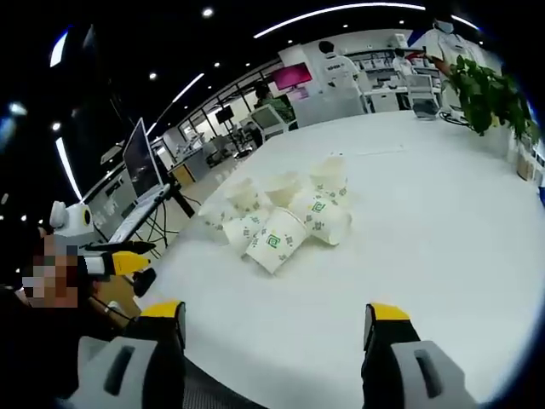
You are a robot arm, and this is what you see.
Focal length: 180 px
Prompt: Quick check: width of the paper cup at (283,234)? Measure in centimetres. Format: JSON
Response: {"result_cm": 5.4}

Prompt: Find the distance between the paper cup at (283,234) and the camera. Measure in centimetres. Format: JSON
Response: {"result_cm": 24.3}

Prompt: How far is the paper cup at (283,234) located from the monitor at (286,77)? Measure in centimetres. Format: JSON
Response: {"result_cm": 288.8}

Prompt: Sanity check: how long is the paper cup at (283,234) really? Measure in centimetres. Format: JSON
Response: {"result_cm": 8.1}

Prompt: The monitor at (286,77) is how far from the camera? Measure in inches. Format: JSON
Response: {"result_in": 83.4}

